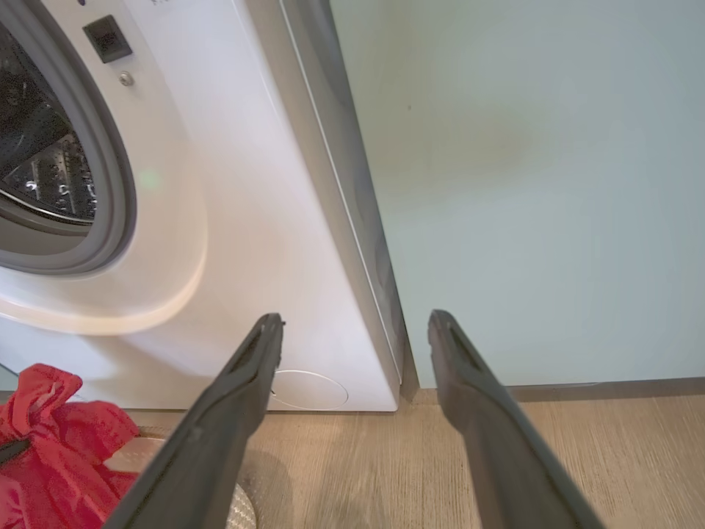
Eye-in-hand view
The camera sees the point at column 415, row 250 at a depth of 0.277 m.
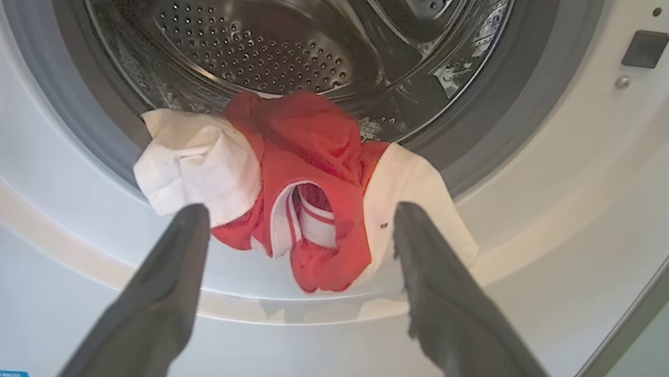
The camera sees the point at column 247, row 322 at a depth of 0.397 m.
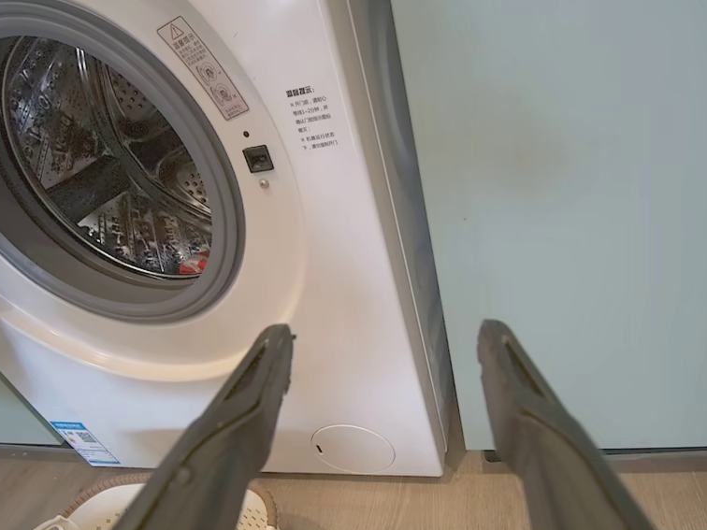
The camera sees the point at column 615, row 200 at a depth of 0.346 m.
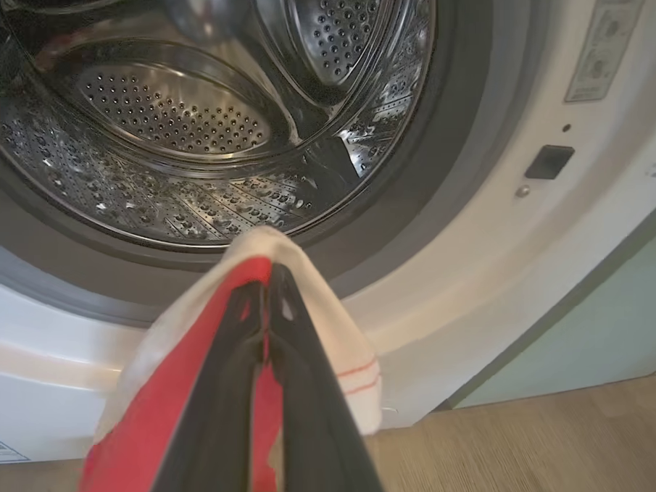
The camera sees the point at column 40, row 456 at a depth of 0.410 m.
